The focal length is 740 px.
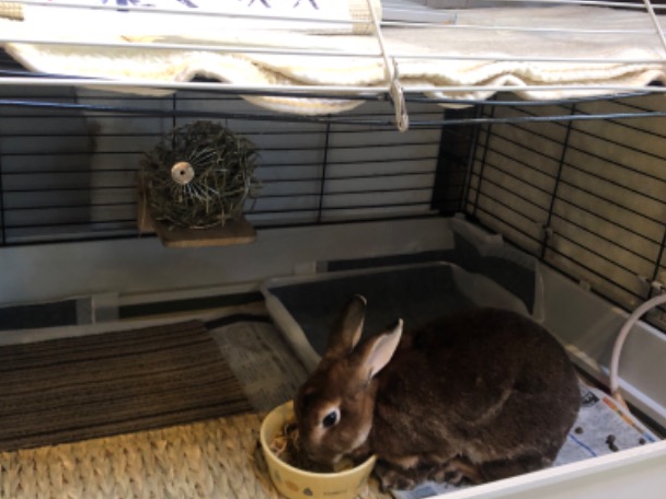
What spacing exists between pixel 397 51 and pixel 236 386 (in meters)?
0.70

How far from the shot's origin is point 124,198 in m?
1.69

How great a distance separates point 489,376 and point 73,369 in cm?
73

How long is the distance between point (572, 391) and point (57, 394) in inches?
33.5

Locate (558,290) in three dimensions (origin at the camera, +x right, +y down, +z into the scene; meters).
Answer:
(0.48, 0.09, 1.63)

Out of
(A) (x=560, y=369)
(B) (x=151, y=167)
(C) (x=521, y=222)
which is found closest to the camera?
(A) (x=560, y=369)

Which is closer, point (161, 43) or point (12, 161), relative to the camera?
point (161, 43)

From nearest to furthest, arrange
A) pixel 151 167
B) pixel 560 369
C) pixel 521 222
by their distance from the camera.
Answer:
pixel 560 369
pixel 151 167
pixel 521 222

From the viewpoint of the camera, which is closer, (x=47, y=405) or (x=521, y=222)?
(x=47, y=405)

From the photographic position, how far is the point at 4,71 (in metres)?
0.70

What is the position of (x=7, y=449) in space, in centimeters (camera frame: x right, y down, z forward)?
(-51, 31, 114)

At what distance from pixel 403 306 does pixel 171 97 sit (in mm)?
673

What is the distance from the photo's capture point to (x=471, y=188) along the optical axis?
1967mm

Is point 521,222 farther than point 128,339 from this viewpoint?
Yes

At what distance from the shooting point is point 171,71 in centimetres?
76

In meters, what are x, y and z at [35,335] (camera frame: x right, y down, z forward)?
(-0.57, 0.17, 1.41)

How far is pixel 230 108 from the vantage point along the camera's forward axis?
1.70 meters

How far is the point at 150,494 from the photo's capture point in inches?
43.0

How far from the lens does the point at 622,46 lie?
1.03m

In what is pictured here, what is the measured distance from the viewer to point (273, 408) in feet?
4.23

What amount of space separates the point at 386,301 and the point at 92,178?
0.71m

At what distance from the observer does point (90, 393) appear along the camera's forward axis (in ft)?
4.21

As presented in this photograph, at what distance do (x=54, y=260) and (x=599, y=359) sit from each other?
113 centimetres
